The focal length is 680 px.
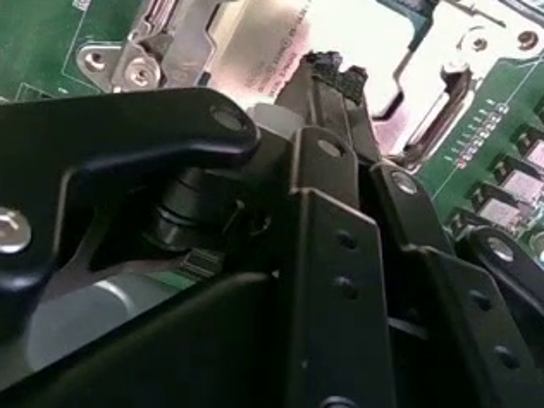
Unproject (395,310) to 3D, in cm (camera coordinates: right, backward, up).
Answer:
(1.8, -10.3, -1.6)

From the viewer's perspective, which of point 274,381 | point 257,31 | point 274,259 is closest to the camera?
point 274,381

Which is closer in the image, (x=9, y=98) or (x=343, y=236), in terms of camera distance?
(x=343, y=236)

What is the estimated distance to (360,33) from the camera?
0.519 feet

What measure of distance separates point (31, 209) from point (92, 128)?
0.021 meters

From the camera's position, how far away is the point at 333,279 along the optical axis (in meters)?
0.085

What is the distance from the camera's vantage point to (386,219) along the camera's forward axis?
4.51 inches

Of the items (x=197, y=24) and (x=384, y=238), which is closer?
(x=384, y=238)

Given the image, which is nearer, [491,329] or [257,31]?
[491,329]

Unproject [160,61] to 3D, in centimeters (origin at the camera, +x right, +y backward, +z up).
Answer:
(-2.8, -16.8, 3.6)

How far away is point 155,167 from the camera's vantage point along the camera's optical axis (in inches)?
3.93

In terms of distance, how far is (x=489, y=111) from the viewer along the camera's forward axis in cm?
17.8

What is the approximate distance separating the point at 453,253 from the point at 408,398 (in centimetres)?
3.2

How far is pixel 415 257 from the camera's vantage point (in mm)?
103

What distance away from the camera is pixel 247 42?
0.161 metres

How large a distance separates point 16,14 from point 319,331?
13.1cm

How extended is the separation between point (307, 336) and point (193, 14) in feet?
0.346

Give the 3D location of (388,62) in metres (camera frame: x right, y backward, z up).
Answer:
(0.028, -0.163, 0.034)

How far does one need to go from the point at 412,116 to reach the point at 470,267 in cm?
7.6

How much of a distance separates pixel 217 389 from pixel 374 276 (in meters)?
0.027

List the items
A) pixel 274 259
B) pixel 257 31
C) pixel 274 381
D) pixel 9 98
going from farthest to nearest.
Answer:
pixel 9 98 > pixel 257 31 > pixel 274 259 > pixel 274 381

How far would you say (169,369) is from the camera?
72mm

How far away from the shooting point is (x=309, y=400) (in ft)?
0.220
